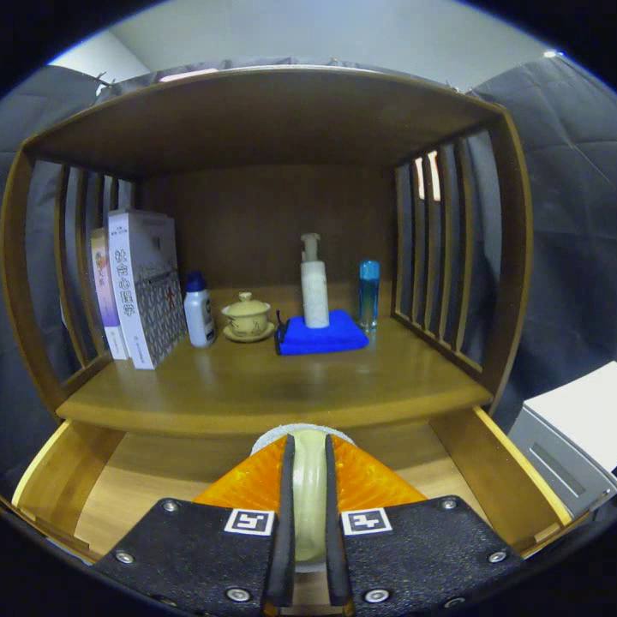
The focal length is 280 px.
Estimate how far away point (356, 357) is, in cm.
38.9
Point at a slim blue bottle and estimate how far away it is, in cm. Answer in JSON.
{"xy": [368, 295], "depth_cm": 47.2}
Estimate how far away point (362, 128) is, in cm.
29.3
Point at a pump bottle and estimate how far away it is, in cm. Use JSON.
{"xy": [314, 286], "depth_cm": 46.9}
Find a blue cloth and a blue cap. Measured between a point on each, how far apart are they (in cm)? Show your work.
Blue cloth: at (322, 337), depth ~ 42.1 cm
Blue cap: at (196, 280), depth ~ 40.8 cm
Offset in the image plane ~ 21.8 cm
Depth offset = 42.1 - 40.8 = 1.3 cm
Distance = sqrt(offset in the image plane**2 + depth offset**2) = sqrt(21.8**2 + 1.3**2) = 21.8 cm
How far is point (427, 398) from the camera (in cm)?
27.8
